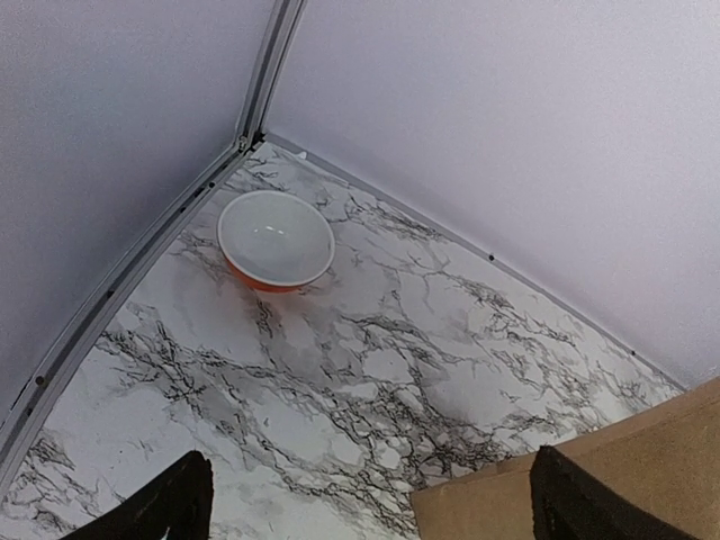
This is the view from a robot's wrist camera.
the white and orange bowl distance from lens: 15.6 inches.
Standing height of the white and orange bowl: 2.2 inches.
